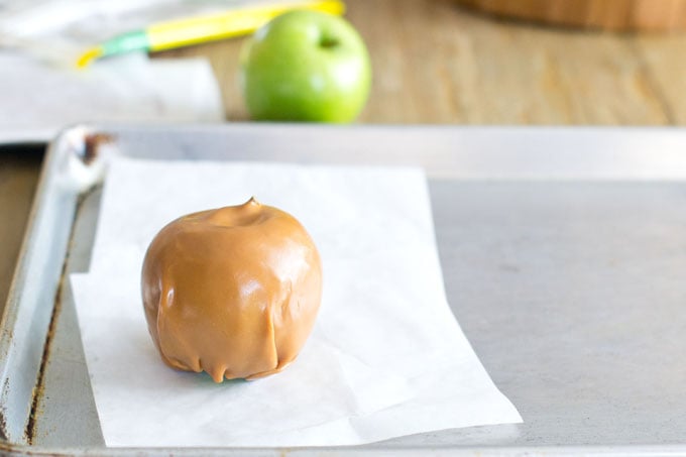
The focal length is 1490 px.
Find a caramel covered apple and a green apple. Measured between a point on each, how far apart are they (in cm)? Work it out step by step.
Caramel covered apple: at (231, 292), depth ≈ 61.7 cm
Green apple: at (306, 70), depth ≈ 85.7 cm
Offset across the image ≈ 12.0 cm
Depth offset = 85.7 - 61.7 = 24.0 cm
Distance = √(offset across the image² + depth offset²) = √(12.0² + 24.0²) = 26.8 cm
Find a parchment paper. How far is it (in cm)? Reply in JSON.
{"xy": [350, 343], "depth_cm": 66.9}
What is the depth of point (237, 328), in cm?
62.2
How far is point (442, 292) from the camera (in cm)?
70.7
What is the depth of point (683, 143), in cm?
82.2
